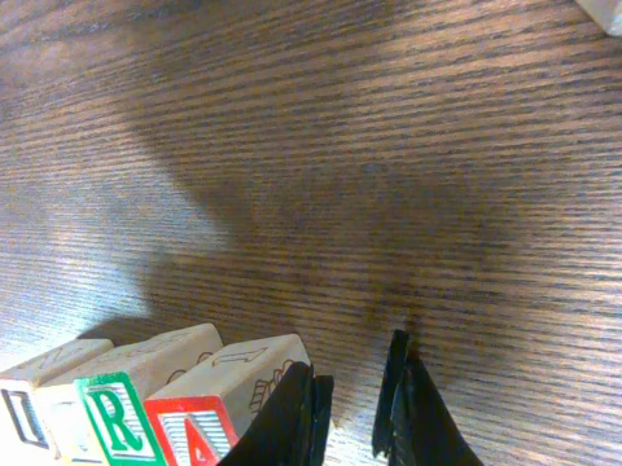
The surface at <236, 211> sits 11.5 cm from the camera.
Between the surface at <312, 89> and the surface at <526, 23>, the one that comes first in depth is the surface at <526, 23>.
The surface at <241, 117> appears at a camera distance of 10.7 cm.
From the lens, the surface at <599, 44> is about 6.5 cm away.
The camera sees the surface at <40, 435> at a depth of 14.2 cm.
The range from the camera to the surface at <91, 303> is 16.7 cm.
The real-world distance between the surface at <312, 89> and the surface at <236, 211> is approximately 3.9 cm.
